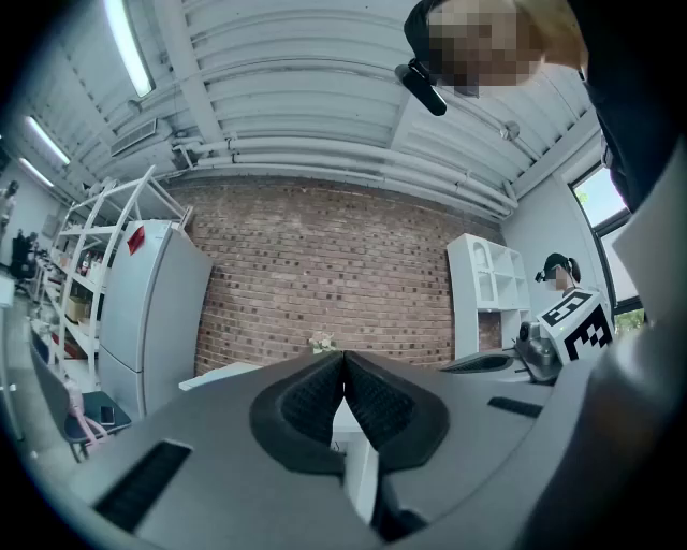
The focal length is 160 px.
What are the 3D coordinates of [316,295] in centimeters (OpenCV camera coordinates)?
(-22.1, 18.5, 129.9)

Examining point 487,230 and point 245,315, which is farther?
point 487,230

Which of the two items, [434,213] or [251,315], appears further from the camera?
[434,213]

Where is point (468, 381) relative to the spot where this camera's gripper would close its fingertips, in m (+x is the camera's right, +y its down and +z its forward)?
(0.043, -0.009, -0.061)

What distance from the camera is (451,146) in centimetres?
143.7

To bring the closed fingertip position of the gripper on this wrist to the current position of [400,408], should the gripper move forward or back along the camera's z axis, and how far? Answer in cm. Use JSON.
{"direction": "back", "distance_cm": 5.9}

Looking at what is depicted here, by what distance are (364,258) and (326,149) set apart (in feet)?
3.668

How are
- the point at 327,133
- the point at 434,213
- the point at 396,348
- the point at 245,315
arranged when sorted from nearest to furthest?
the point at 245,315, the point at 396,348, the point at 327,133, the point at 434,213

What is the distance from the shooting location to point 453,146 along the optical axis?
1431 millimetres

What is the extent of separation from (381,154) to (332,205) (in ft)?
2.285

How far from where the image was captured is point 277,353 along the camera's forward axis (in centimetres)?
111.8

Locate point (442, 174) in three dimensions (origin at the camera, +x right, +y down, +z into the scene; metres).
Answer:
(1.105, -1.099, 1.485)

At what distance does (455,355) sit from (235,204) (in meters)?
2.650

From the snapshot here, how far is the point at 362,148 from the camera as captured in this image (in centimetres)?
127.5

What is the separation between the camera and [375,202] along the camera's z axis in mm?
1695

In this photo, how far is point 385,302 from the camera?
1378 mm

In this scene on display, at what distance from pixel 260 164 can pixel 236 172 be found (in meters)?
0.452

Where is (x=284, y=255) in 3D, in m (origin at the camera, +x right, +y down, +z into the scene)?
(-0.506, -0.157, 1.359)

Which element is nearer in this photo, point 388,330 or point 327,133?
point 388,330

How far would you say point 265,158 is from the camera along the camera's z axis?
1333mm

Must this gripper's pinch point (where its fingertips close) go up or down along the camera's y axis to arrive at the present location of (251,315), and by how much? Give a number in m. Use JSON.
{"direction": "down", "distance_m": 0.281}

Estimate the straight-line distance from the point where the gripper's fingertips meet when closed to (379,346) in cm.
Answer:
130.6

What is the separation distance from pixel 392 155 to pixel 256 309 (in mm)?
1832

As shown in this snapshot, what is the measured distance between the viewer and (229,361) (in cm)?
103.4

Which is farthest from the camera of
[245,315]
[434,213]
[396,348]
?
[434,213]

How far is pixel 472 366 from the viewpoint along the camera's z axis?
0.424 feet

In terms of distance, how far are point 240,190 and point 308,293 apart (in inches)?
53.89
